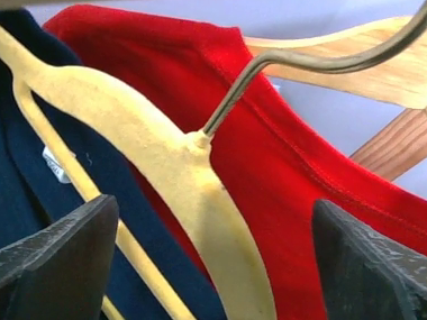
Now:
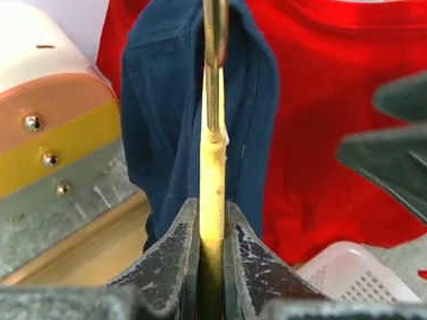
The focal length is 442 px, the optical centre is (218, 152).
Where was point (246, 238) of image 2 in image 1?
moved
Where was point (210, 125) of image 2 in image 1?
moved
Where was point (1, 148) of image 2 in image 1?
out of view
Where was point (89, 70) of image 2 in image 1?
out of view
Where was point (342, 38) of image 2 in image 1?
hidden
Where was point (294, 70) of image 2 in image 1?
[268, 221]
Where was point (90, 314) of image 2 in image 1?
on the gripper
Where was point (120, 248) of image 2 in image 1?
out of view
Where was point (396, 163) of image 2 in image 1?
moved
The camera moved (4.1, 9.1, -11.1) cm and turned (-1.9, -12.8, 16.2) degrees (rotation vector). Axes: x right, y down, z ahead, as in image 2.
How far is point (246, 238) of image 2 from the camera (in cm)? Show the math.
Match in image 1: it moved, so can't triangulate
Depth by eye ~ 11.5 cm
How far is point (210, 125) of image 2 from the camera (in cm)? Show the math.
Match in image 1: it moved, so can't triangulate
Depth by eye ~ 12.6 cm
